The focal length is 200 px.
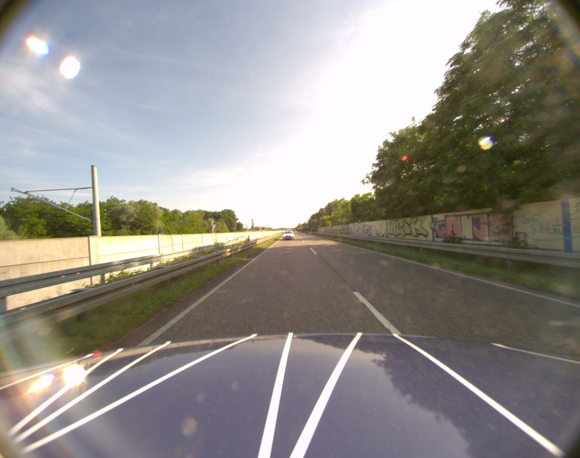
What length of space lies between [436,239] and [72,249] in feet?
62.2

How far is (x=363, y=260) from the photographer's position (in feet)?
35.3

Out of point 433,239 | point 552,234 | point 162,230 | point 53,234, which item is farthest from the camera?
point 162,230

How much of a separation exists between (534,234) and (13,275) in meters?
19.4

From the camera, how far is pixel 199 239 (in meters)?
25.9

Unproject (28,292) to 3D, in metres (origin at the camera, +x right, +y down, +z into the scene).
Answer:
(-5.39, 1.25, 4.17)

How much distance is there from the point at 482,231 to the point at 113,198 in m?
81.6

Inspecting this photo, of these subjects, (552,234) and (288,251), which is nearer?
(552,234)

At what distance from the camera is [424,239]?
13.3 meters

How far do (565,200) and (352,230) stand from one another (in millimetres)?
21391

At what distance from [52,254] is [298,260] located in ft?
36.6

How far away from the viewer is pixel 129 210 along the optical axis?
55.4 m

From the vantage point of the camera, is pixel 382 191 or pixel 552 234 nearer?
pixel 552 234

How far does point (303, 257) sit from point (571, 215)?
1034 cm

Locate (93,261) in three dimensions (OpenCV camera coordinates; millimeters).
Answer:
(-9820, 1496, 10119)

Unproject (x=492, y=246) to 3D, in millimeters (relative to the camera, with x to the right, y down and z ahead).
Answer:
(8575, 652, 8679)

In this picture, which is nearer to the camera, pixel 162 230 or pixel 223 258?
pixel 223 258

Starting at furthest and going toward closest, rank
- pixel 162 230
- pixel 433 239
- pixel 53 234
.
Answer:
pixel 162 230
pixel 53 234
pixel 433 239

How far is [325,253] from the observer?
14.7 meters

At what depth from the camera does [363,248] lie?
15.6m

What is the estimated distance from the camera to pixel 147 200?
6604 cm

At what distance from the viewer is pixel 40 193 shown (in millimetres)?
12666

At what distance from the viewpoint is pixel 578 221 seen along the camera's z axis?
600 centimetres
